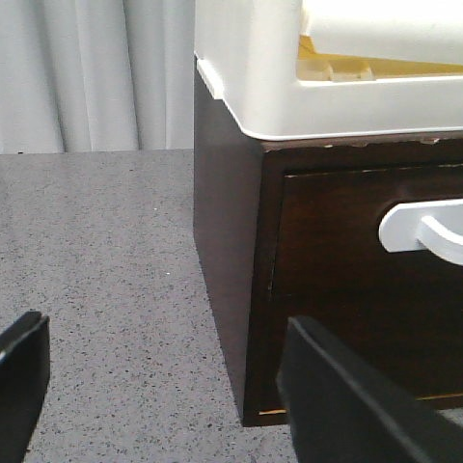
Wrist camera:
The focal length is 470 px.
Which direction, left or right, aligns the end effector with the smooth white plastic tray seen at (274, 87)? Answer: Right
Which way in the onboard image, up or down, gets the tool pointing at the smooth white plastic tray seen at (274, 87)? Answer: Up
How big is the gap between the gripper tips and the dark drawer seen at (361, 251), in mm? A rough figure will do. Answer: 185 millimetres
gripper pushed 70 millimetres where it points... still short of the smooth white plastic tray seen at (274, 87)? Answer: Yes
